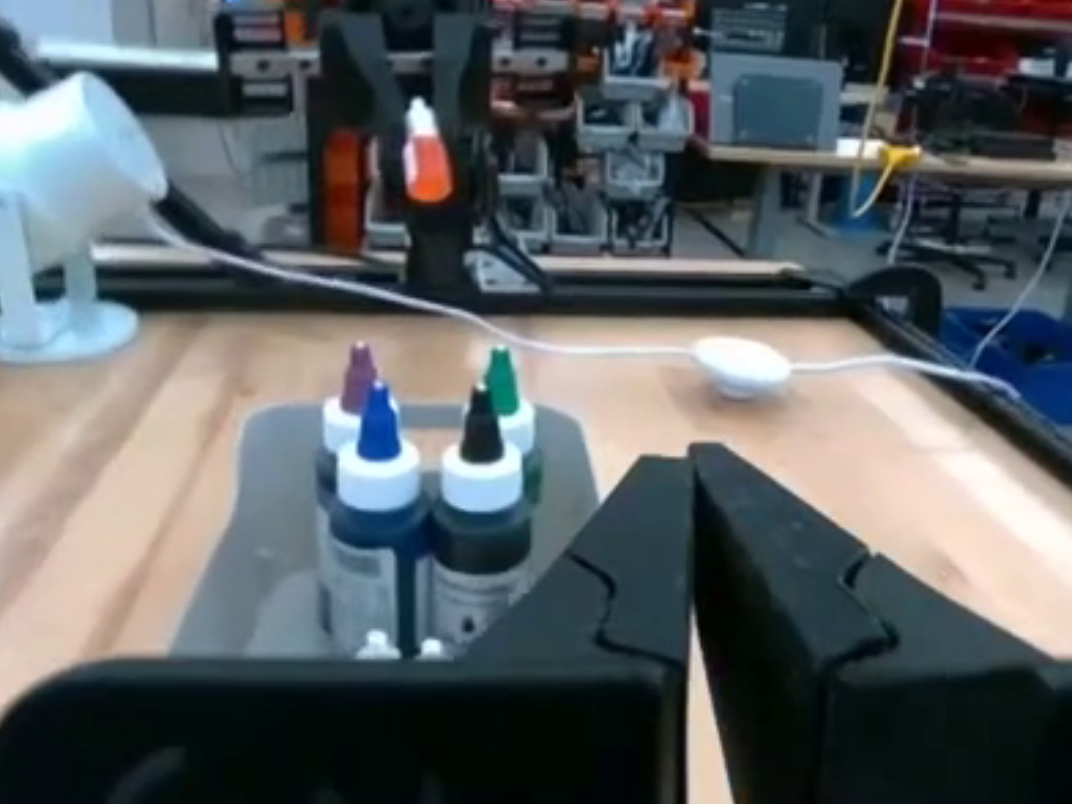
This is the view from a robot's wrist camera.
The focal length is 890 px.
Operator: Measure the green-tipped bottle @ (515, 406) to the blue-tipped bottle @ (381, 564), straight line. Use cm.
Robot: 7.1cm
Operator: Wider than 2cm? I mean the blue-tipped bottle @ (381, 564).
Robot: yes
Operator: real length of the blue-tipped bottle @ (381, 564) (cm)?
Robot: 8.4cm
